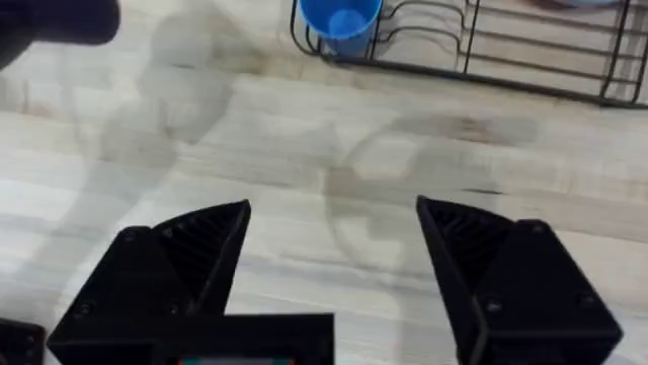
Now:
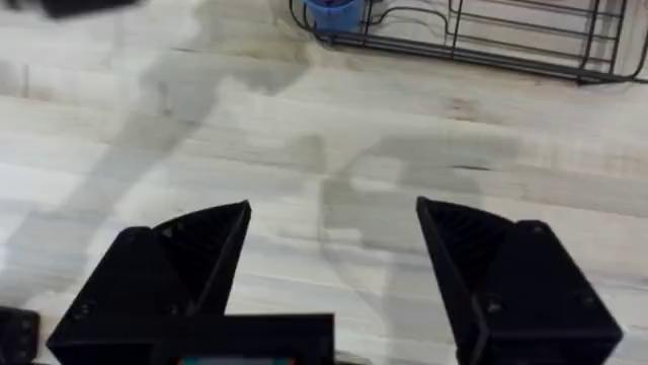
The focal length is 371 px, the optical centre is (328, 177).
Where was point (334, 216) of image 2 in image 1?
[339, 236]
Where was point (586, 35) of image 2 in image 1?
[610, 55]
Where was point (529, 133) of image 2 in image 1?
[544, 156]
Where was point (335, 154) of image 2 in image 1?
[340, 175]
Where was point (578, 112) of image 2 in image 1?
[599, 134]
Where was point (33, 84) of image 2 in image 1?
[33, 100]
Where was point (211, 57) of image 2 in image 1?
[212, 73]
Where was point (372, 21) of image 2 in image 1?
[379, 39]
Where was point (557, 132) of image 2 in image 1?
[575, 156]
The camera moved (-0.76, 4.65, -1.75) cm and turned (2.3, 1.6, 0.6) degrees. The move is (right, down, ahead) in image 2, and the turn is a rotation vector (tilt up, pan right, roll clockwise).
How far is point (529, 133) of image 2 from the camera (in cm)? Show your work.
In image 1: (544, 156)
Lens distortion: small
Without the rotation = (544, 156) rotated by (-2.3, -1.6, -0.6) degrees = (530, 169)
Parallax in y = 169 - 133 = 36 px
Pixels from centre = 169 - 177 = -8 px
Depth = (focal length * move down - pixels from centre * move ahead) / parallax = (371 * 4.65 - (-8) * (-1.75)) / 36 = (1725.15 - 14) / 36 = 1711.15 / 36 = 47.5 cm
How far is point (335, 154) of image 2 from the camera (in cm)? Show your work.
In image 1: (340, 175)
Lens distortion: small
Without the rotation = (340, 175) rotated by (-2.3, -1.6, -0.6) degrees = (330, 190)
Parallax in y = 190 - 154 = 36 px
Pixels from centre = 190 - 177 = 13 px
Depth = (focal length * move down - pixels from centre * move ahead) / parallax = (371 * 4.65 - 13 * (-1.75)) / 36 = (1725.15 - (-22.75)) / 36 = 1747.9 / 36 = 48.6 cm
